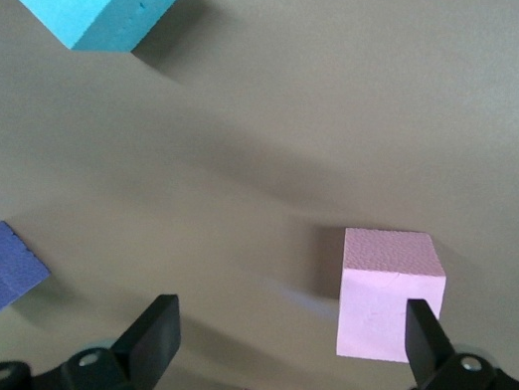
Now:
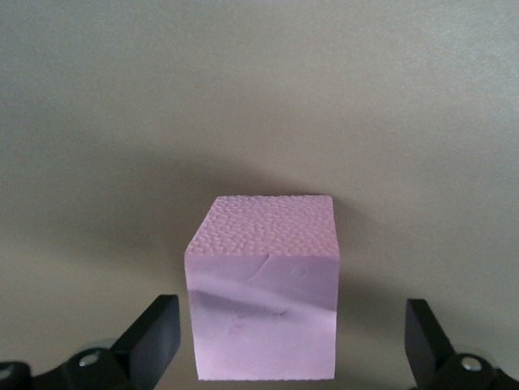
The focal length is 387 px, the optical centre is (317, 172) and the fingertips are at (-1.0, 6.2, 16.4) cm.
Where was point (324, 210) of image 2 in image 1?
[426, 244]
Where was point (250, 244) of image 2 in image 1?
[384, 265]
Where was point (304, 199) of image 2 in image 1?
[409, 234]
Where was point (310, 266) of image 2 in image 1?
[426, 283]
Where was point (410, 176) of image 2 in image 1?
[488, 223]
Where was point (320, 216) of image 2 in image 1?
[425, 248]
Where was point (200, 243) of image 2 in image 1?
[350, 262]
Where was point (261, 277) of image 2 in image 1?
[391, 288]
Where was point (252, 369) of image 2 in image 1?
[375, 351]
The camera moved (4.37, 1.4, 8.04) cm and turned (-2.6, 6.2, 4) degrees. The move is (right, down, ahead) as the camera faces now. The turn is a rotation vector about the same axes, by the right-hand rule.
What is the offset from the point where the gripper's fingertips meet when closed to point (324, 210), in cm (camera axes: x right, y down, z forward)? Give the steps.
Match in image 1: (426, 244)
Lens distortion: small
With the camera's turn undone = (426, 244) rotated by (2.6, -6.2, -4) degrees = (385, 218)
Parallax in x = 385 - 324 = 61 px
Pixels from centre = 385 - 317 = 68 px
Depth = (focal length × move right - pixels from centre × move ahead) / parallax = (387 × 4.37 - 68 × 8.04) / 61 = (1691.19 - 546.72) / 61 = 1144.47 / 61 = 18.8 cm
Right of the camera = (x - centre x) × depth / focal length = (324 - 317) × 18.8 / 387 = 0.3 cm
Down from the camera = (y - centre y) × depth / focal length = (210 - 172) × 18.8 / 387 = 1.8 cm
From the fingertips = (right, down, depth) - fingertips = (0.3, 1.8, 18.8) - (-1.0, 6.2, 16.4) = (1.3, -4.4, 2.4) cm
Would the fingertips close on that exact spot? no
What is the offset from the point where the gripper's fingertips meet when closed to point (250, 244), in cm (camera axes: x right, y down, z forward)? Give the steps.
Match in image 1: (384, 265)
Lens distortion: small
With the camera's turn undone = (384, 265) rotated by (2.6, -6.2, -4) degrees = (347, 242)
Parallax in x = 347 - 250 = 97 px
Pixels from centre = 347 - 317 = 30 px
Depth = (focal length × move right - pixels from centre × move ahead) / parallax = (387 × 4.37 - 30 × 8.04) / 97 = (1691.19 - 241.2) / 97 = 1449.99 / 97 = 14.9 cm
Right of the camera = (x - centre x) × depth / focal length = (250 - 317) × 14.9 / 387 = -2.6 cm
Down from the camera = (y - centre y) × depth / focal length = (244 - 172) × 14.9 / 387 = 2.8 cm
From the fingertips = (right, down, depth) - fingertips = (-2.6, 2.8, 14.9) - (-1.0, 6.2, 16.4) = (-1.6, -3.4, -1.5) cm
Would the fingertips close on that exact spot? no
